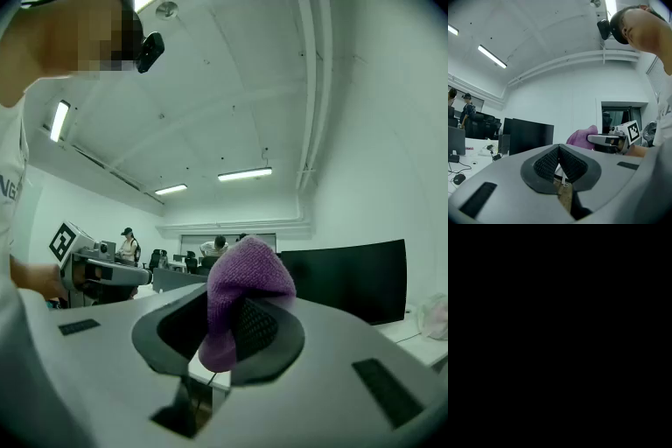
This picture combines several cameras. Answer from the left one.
[request] How much distance separates the camera from the point at (188, 106), in cm?
[reply] 178
[request] The point at (226, 132) or the purple cloth at (242, 266): which one is farther away from the camera?
[reply] point at (226, 132)
[request] From the purple cloth at (242, 266), how far is the point at (296, 204), in cm?
[reply] 407
[request] How far from the camera would you say the point at (194, 134) is, in cm?
[reply] 241
